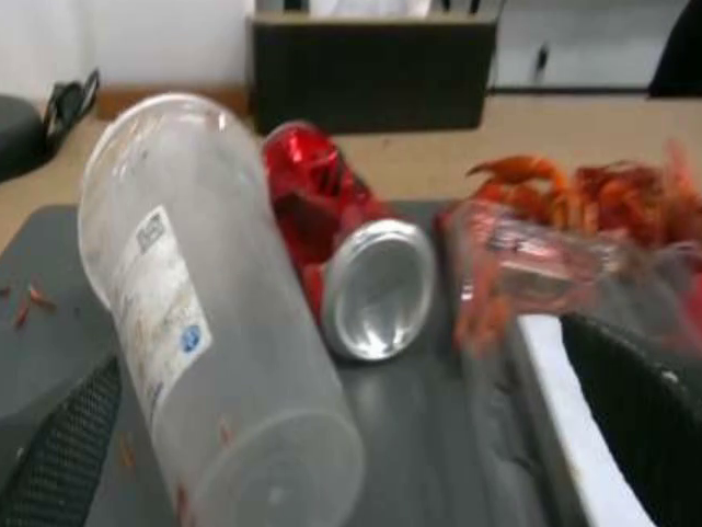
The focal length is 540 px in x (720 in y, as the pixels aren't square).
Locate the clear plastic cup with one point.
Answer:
(217,343)

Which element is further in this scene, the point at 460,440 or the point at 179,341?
the point at 460,440

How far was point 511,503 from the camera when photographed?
0.656ft

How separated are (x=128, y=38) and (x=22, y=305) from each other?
308 mm

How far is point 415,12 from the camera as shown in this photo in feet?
1.776

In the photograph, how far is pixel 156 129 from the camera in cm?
21.5

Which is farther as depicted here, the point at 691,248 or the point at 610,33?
the point at 610,33

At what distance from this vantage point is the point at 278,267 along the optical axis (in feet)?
0.610

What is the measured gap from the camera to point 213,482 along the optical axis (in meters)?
0.140

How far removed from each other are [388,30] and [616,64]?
2.777 meters

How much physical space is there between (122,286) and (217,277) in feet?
0.141

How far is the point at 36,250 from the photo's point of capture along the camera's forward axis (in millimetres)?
317

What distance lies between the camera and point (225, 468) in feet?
0.459

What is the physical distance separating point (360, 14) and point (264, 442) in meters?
0.448

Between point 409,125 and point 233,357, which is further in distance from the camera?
point 409,125

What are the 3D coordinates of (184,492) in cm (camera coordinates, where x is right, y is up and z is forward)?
(-4.6, -4.8, 14.2)

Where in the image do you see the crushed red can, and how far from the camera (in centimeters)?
(349,244), 23.2 centimeters

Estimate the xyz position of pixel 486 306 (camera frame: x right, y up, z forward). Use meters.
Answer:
(0.063, -0.015, 0.258)

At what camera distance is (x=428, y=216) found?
381mm
